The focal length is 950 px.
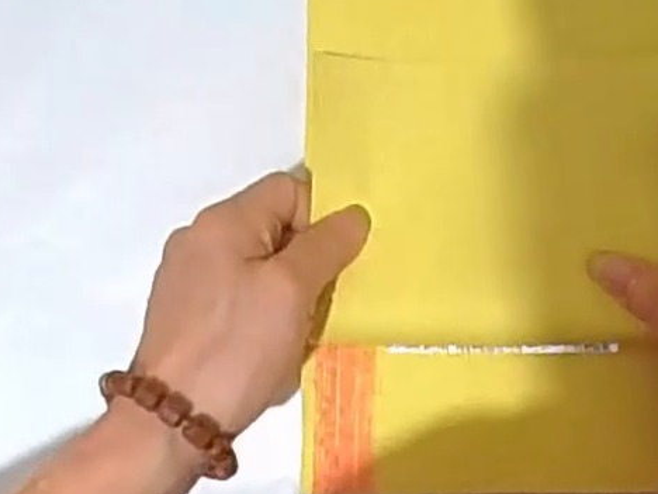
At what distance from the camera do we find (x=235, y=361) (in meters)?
0.310

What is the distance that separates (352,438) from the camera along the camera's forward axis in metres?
0.372

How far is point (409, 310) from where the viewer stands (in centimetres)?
35.5

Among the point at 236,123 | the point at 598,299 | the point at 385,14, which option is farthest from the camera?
the point at 236,123

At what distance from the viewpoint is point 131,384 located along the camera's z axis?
0.997 ft

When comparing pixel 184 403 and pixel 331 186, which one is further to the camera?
pixel 331 186

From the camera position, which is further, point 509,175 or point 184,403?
point 509,175

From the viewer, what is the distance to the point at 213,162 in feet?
1.667

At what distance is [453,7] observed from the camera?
1.238ft

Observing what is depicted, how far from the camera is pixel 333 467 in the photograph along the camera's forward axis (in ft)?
1.216

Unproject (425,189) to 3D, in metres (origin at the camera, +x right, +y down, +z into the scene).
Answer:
(0.037, -0.022, 0.366)

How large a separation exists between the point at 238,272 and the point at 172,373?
3.8cm

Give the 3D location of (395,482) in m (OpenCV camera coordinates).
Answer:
(0.026, 0.090, 0.371)

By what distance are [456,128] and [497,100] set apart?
0.065 ft

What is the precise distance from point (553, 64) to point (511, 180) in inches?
1.98

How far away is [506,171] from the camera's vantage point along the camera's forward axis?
362 millimetres

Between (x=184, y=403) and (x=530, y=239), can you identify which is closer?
(x=184, y=403)

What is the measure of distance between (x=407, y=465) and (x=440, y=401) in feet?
0.091

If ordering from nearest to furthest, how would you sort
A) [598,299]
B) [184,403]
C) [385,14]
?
[184,403], [598,299], [385,14]

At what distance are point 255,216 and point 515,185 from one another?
101 mm

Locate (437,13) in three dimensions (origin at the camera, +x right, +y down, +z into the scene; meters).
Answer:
(0.044, -0.095, 0.379)

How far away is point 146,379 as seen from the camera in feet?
1.001

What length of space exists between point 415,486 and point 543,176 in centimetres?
12.9
